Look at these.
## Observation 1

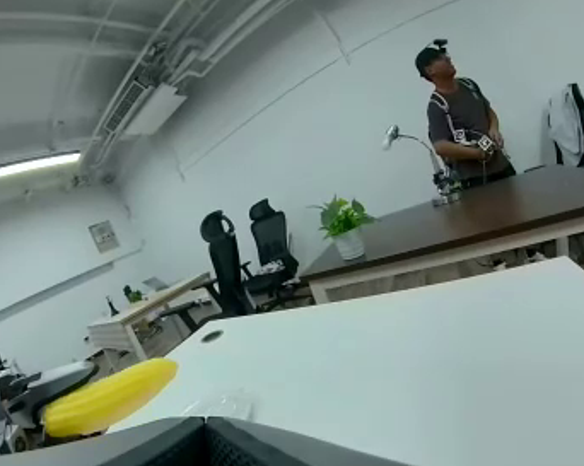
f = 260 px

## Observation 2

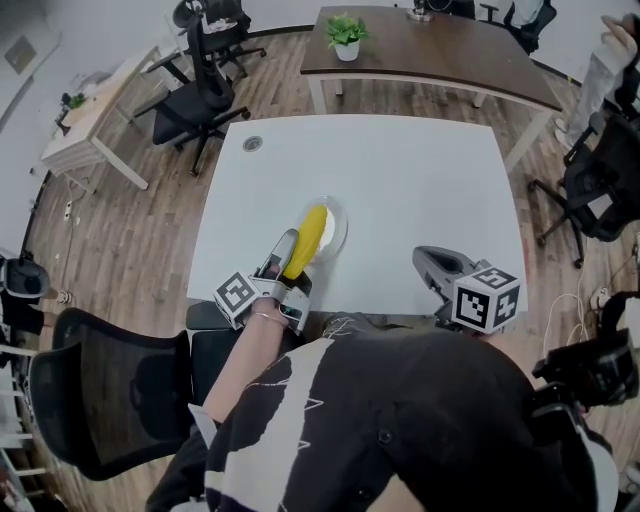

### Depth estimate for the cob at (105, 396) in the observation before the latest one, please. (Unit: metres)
The distance between the camera and the cob at (105, 396) in the observation before the latest one comes out to 0.17 m.

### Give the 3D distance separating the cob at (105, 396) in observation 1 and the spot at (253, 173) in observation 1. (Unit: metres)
The spot at (253, 173) in observation 1 lies at a distance from the cob at (105, 396) in observation 1 of about 3.21 m.

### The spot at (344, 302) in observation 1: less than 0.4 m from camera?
nope

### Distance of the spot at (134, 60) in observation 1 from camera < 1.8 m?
nope

